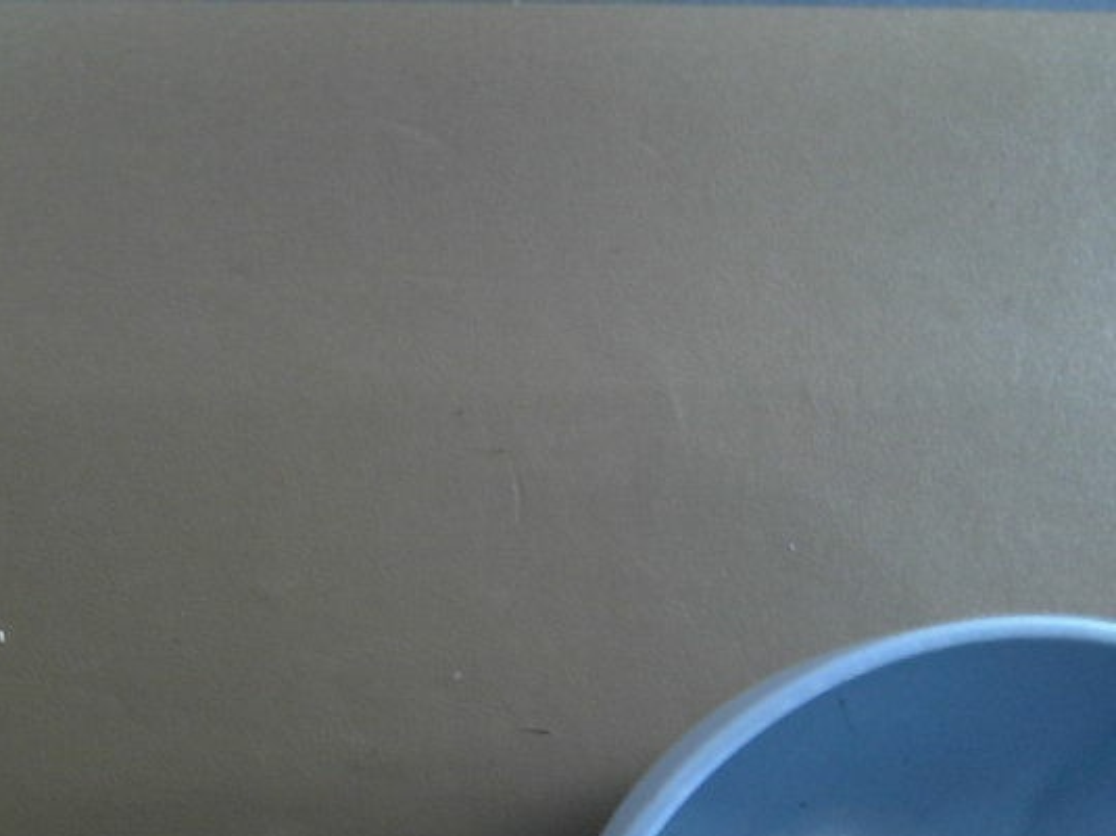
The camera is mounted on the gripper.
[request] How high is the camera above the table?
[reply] about 185 mm
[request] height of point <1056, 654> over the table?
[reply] about 35 mm
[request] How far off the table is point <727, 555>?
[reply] about 0 mm
